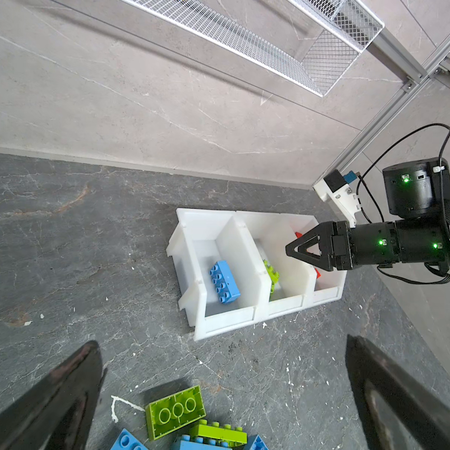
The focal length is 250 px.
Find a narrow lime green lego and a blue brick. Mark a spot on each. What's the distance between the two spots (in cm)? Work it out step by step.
Narrow lime green lego: pixel (177, 410), depth: about 29.8 cm
Blue brick: pixel (222, 277), depth: about 43.1 cm
Offset in the image plane: about 12.6 cm
Depth offset = 43.1 - 29.8 = 13.3 cm
Total distance = sqrt(offset in the image plane^2 + depth offset^2) = sqrt(12.6^2 + 13.3^2) = 18.3 cm
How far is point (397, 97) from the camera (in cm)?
76.2
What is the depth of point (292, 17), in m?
0.468
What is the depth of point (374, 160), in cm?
83.5
